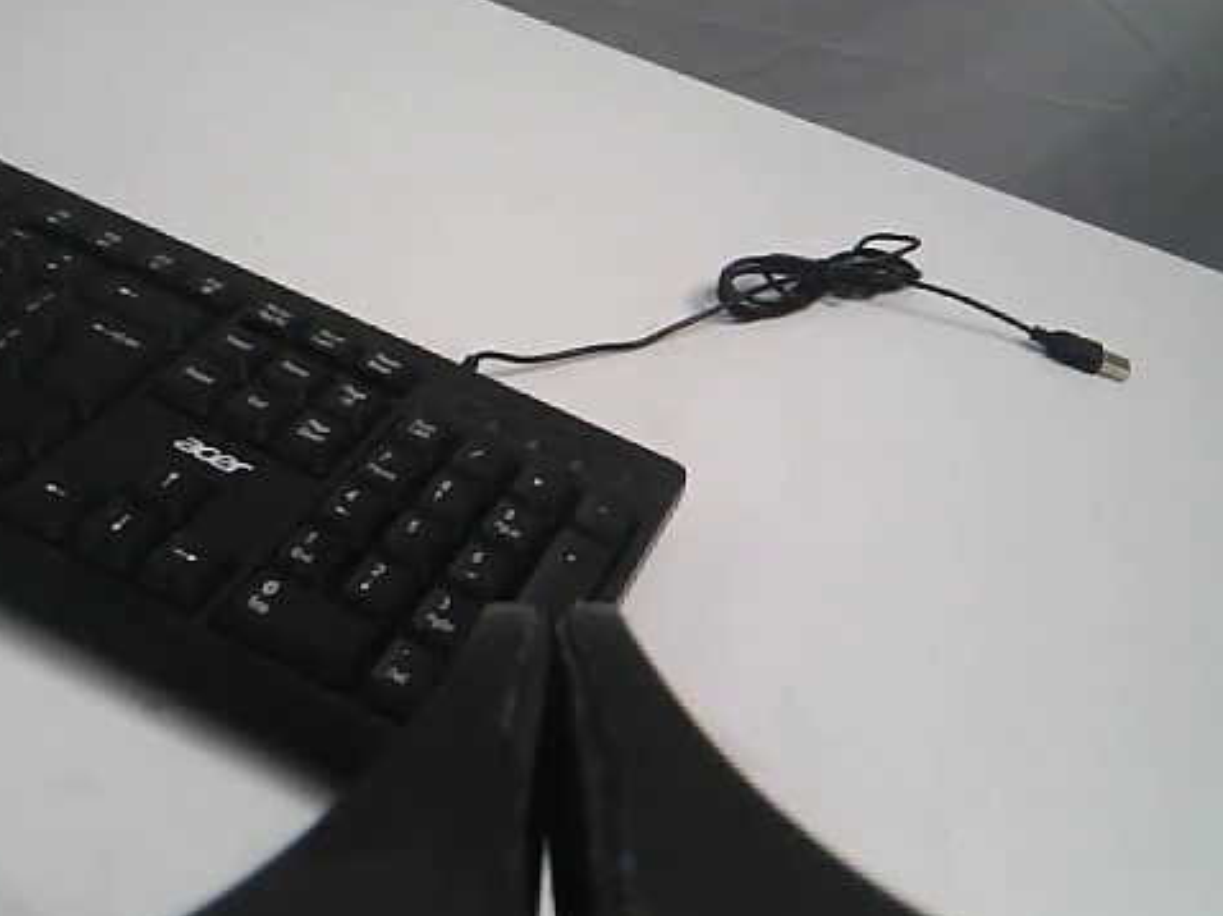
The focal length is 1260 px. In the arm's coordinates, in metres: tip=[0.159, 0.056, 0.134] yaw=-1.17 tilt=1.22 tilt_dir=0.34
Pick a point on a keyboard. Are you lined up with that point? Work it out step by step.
Keyboard: pixel (101, 382)
Spot straight below the gripper: below the image
Error right in the image ≈ -0.094 m
Error up in the image ≈ 0.198 m
Image right, in the arm's axes = (cos(yaw), sin(yaw)) = (cos(-1.17), sin(-1.17)) = (0.390, -0.921)
Image up, in the arm's axes = (-sin(yaw), cos(yaw)) = (0.921, 0.390)
Move = error right × image right + error up × image up = -0.094 × (0.390, -0.921) + 0.198 × (0.921, 0.390) = (0.146, 0.164) m
Goal = tip + move = (0.159, 0.056) + (0.146, 0.164) = (0.305, 0.220) m
Length of the move = √(0.146² + 0.164²) = 0.220 m
Lined up (within 0.02 m)? 0.220 ≥ 0.02, so no
